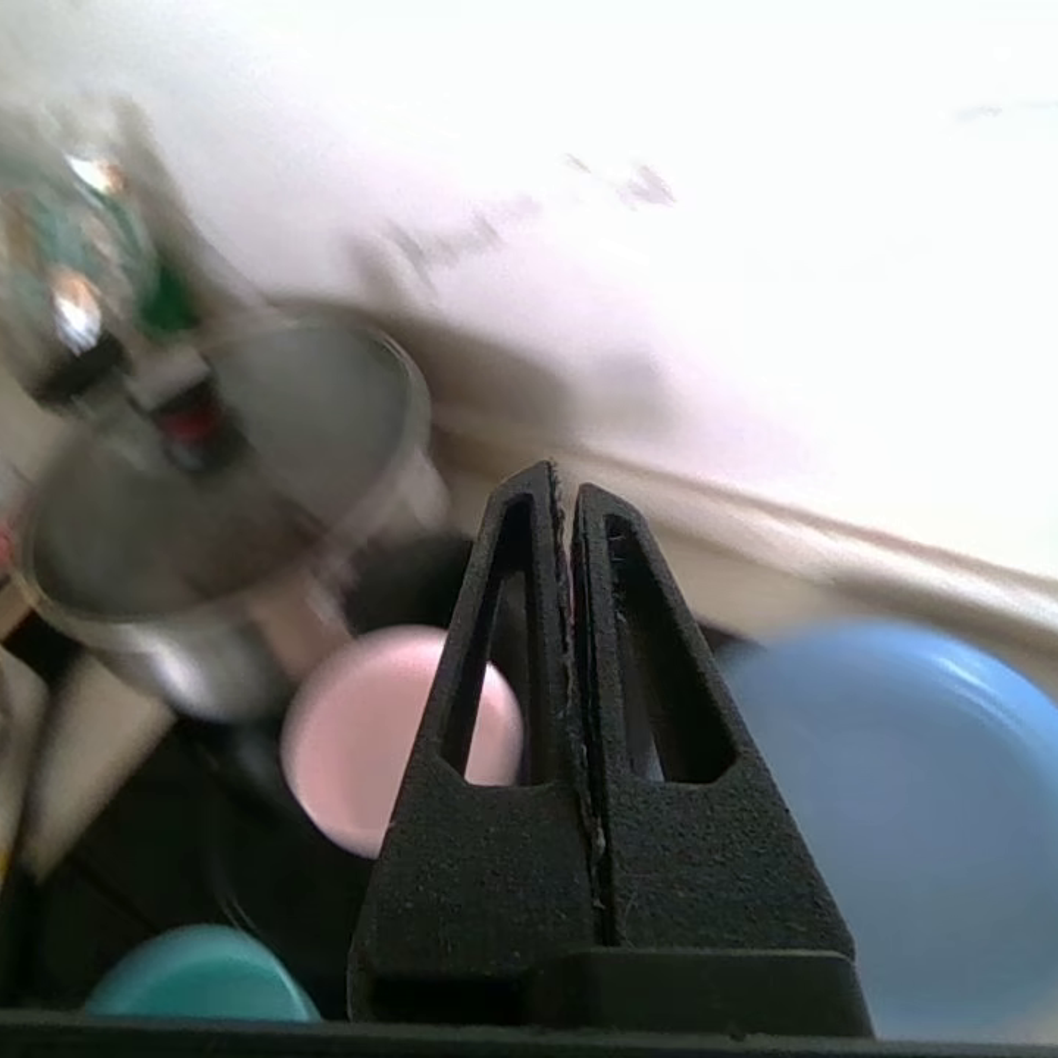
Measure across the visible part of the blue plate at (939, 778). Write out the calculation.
True span ~ 18.9 cm
Edge pixels: (872, 622), (1037, 1007)
Span in pixels = sqrt((1037 - 872)**2 + (1007 - 622)**2) = 419 px
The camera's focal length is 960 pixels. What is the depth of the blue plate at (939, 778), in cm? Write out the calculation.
Depth = focal length * true span / span in pixels = 960 * 18.9 / 419 = 43.3 cm
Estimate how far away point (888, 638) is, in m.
0.498
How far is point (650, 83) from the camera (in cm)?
40.4
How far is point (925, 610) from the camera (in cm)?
50.6
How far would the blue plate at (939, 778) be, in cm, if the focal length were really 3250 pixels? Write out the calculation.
Depth = focal length * true span / span in pixels = 3250 * 18.9 / 419 = 146.6 cm
